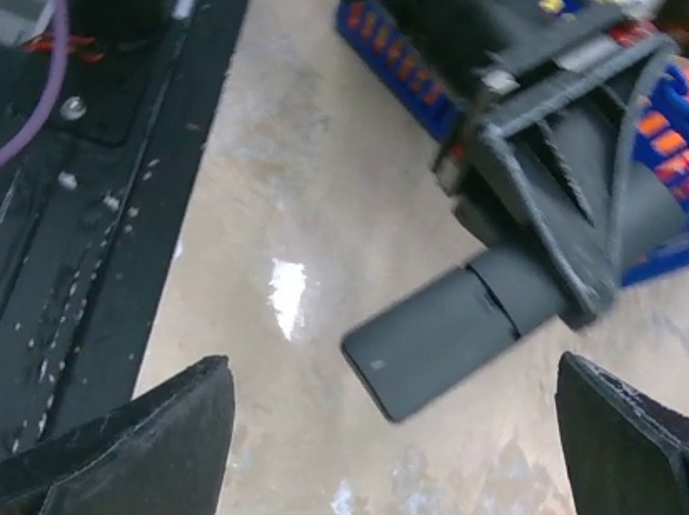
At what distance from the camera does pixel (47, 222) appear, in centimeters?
41.3 centimetres
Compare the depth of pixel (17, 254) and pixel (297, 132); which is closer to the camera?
pixel (17, 254)
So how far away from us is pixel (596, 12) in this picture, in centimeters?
26.0 centimetres
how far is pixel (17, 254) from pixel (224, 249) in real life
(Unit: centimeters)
12.2 centimetres
